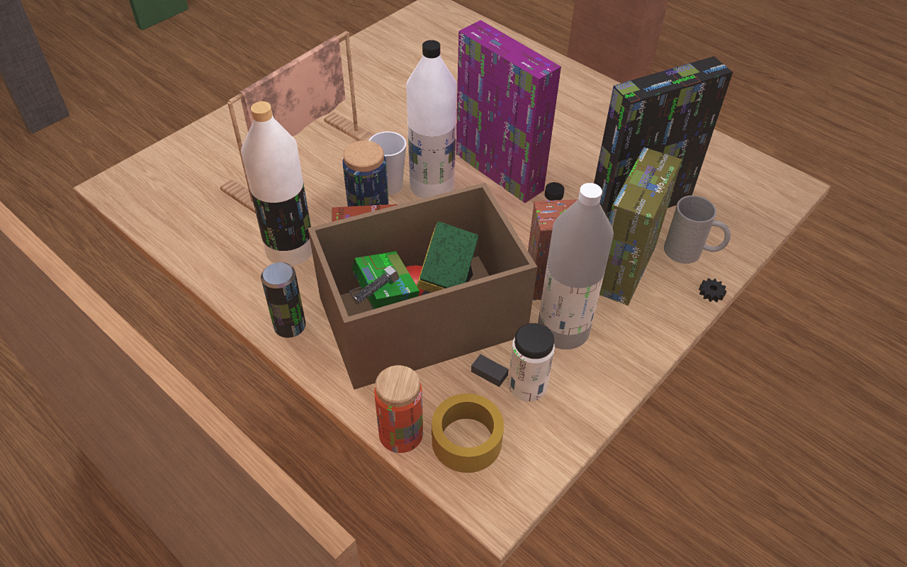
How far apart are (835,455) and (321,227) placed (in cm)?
147.1

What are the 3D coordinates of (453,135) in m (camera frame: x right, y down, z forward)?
(-0.001, -0.269, 1.431)

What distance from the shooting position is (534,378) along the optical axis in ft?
3.846

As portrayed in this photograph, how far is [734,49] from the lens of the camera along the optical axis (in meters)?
3.154

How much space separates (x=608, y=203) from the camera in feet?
4.650

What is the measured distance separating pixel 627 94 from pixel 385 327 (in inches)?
21.22

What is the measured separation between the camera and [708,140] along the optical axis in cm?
141.8

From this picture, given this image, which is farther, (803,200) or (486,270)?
(803,200)

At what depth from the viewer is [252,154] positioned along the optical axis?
1225 millimetres

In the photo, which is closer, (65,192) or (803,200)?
(803,200)

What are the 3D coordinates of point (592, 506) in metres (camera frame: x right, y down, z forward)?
(0.331, 0.529, 1.875)

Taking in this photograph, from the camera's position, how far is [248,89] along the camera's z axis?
1.339 metres

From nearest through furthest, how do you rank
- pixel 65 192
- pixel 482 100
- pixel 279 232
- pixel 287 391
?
1. pixel 279 232
2. pixel 482 100
3. pixel 287 391
4. pixel 65 192

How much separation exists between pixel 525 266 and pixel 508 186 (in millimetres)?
383

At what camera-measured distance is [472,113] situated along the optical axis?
1.494 metres

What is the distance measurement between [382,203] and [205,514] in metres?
0.670

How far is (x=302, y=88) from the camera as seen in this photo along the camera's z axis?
1.437 meters
